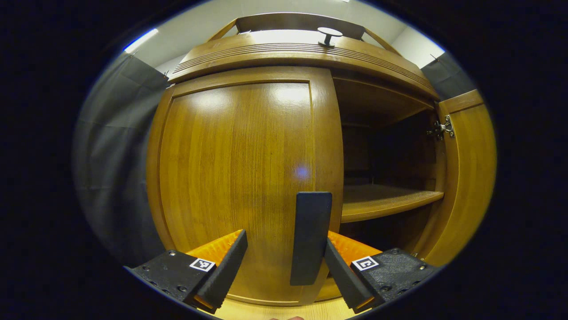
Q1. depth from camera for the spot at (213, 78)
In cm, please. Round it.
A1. 16 centimetres

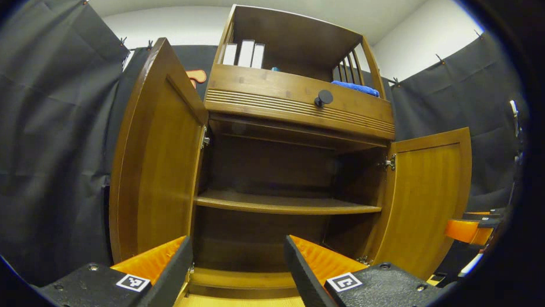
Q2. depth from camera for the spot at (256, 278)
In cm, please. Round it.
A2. 51 centimetres

